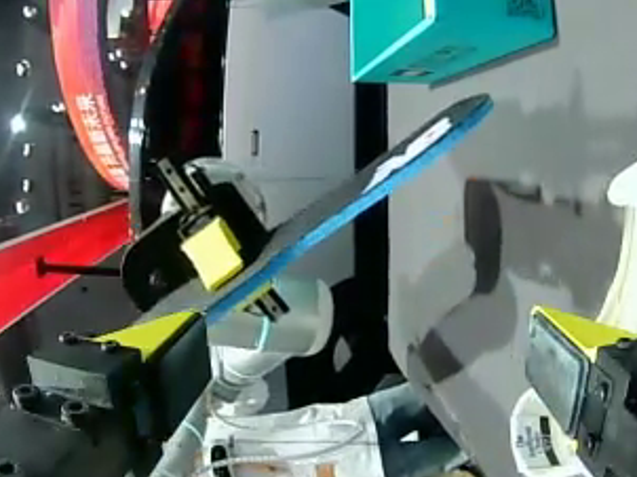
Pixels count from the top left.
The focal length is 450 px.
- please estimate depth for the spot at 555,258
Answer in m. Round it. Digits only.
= 0.42
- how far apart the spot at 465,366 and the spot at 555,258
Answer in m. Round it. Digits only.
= 0.30
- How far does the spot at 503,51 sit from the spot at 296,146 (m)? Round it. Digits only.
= 2.18
